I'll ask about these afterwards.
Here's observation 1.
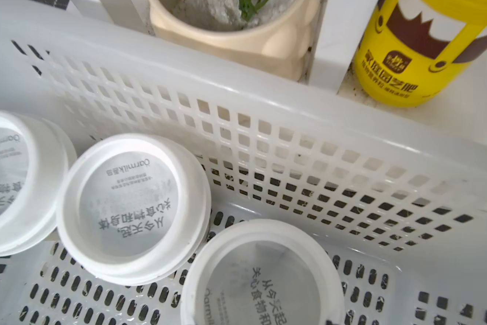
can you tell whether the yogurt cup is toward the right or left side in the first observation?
left
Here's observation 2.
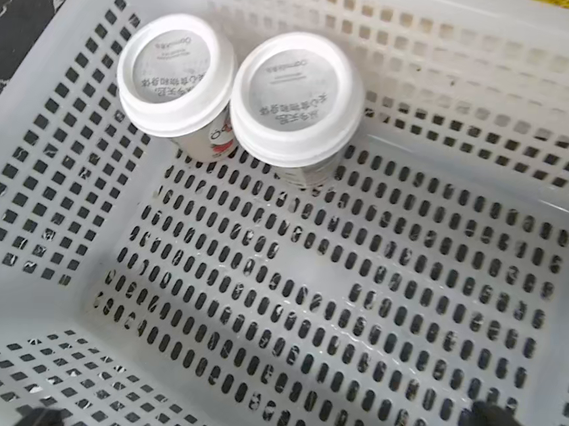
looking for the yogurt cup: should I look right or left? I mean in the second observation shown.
left
